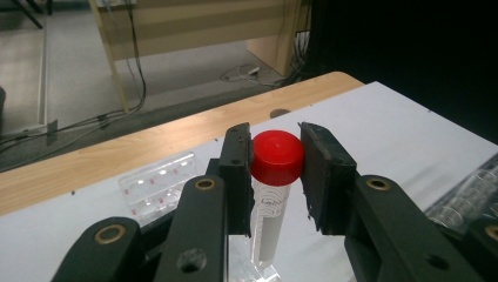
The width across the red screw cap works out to 0.7 inches.
